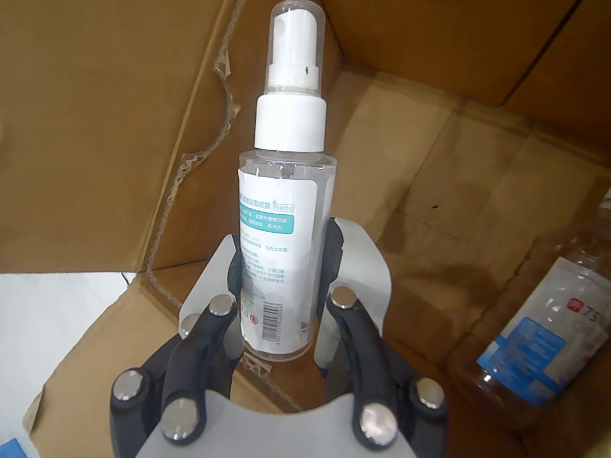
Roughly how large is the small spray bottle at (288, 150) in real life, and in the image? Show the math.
Physical span ≈ 14.3 cm
Edges: (266, 358), (305, 0)
Apparent span = √((305 − 266)² + (358 − 0)²) = 360 px
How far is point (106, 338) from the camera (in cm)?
16.7
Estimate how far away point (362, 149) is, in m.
0.253
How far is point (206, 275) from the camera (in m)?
0.103
